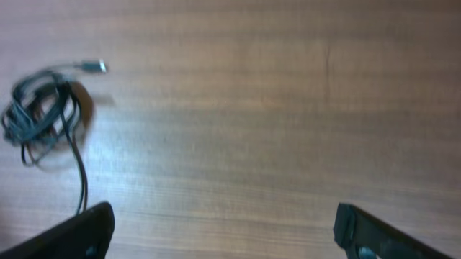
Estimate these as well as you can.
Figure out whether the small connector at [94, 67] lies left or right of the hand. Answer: left
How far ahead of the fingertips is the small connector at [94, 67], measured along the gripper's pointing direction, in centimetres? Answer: 25.4
